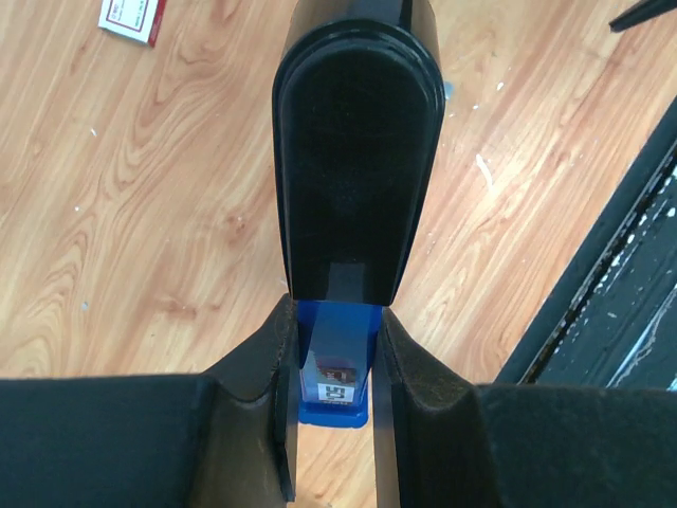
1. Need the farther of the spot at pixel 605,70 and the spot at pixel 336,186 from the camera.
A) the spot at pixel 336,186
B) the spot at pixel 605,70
B
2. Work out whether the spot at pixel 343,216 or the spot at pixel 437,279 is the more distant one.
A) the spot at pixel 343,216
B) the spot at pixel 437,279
B
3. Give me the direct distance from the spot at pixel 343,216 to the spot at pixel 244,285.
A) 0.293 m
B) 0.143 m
A
